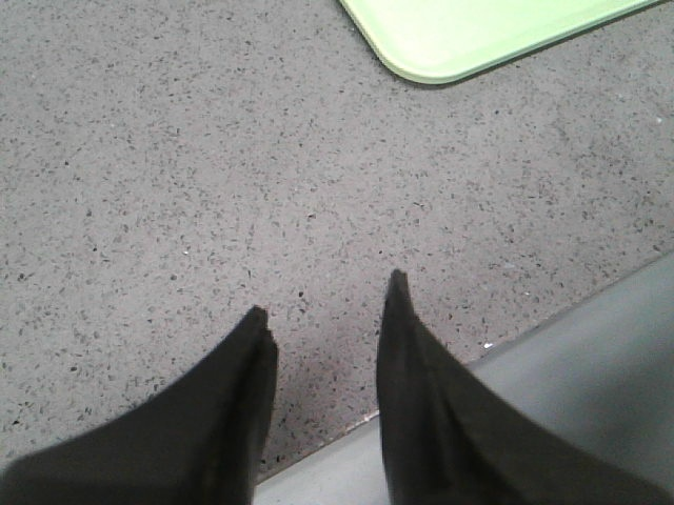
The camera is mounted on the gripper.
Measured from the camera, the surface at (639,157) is 28.8 cm away.
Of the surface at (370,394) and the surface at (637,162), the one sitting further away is the surface at (637,162).
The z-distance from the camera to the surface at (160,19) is 31.1 cm.
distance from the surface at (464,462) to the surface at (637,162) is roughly 26.8 cm
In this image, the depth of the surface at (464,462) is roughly 7.3 cm.
